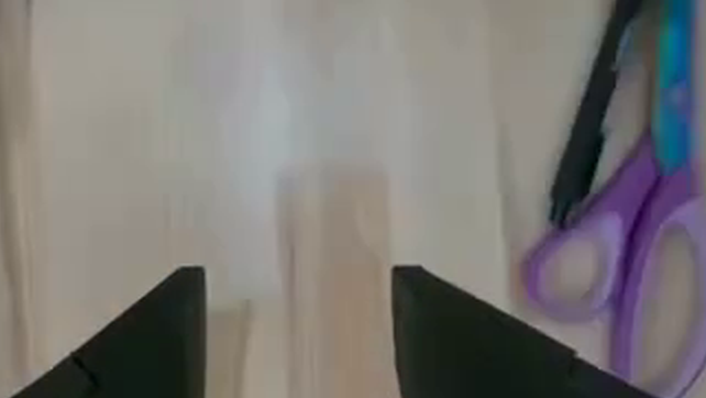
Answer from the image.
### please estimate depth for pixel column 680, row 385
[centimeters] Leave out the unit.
30.1

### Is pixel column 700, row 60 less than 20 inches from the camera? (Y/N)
Y.

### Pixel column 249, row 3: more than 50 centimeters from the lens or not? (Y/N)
N.

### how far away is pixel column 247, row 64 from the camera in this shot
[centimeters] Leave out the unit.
26.6

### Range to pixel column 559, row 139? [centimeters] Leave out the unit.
29.1

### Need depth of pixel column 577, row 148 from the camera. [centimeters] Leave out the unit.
28.7

